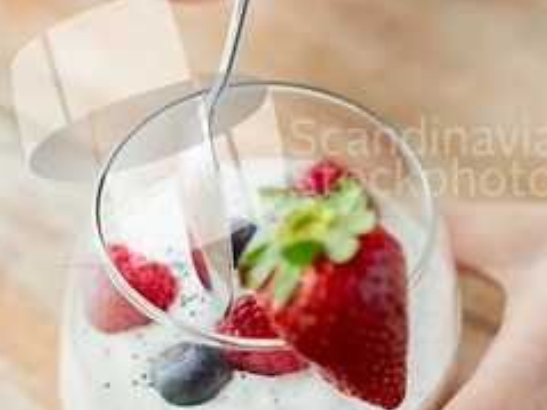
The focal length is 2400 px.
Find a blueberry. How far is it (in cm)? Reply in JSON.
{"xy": [191, 374], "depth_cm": 52.7}
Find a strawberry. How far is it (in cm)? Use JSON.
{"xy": [335, 289], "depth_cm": 48.9}
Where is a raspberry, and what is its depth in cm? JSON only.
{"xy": [257, 328], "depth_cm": 53.0}
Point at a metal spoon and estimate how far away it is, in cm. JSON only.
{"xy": [204, 156], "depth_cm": 55.1}
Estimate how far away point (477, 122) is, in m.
0.700
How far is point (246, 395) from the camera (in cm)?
53.4
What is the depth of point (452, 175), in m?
0.688
